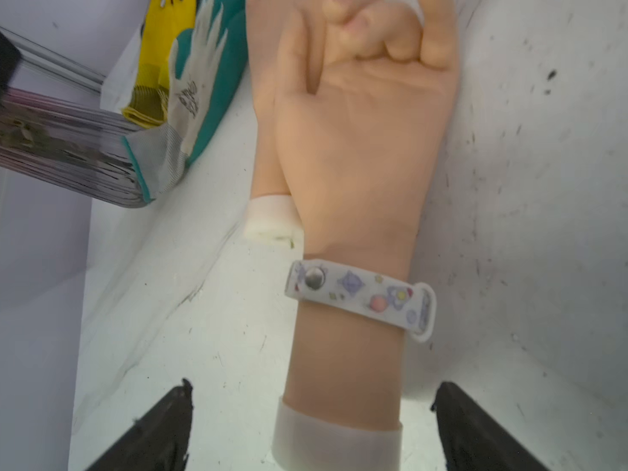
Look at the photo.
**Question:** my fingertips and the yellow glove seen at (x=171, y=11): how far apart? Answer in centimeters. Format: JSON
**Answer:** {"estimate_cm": 43.0}

